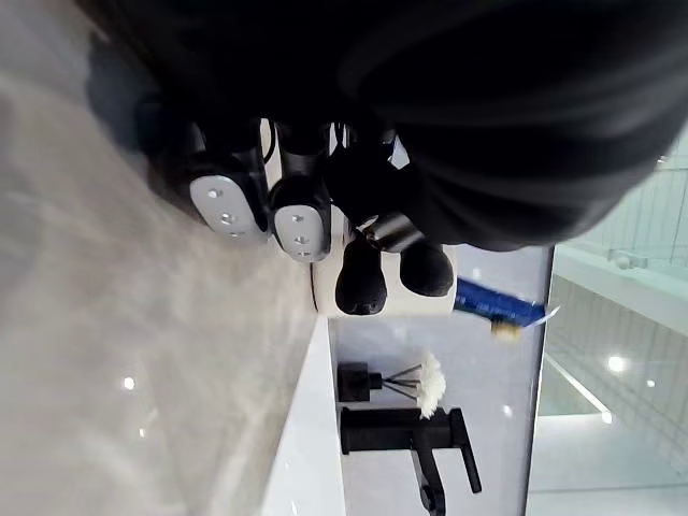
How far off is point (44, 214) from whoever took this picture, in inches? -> 1.9 inches.
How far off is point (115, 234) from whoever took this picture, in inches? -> 2.5 inches.
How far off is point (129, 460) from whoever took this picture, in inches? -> 2.6 inches.
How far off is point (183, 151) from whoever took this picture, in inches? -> 3.6 inches.
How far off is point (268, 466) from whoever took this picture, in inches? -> 5.8 inches.
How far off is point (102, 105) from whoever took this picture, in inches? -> 2.6 inches.
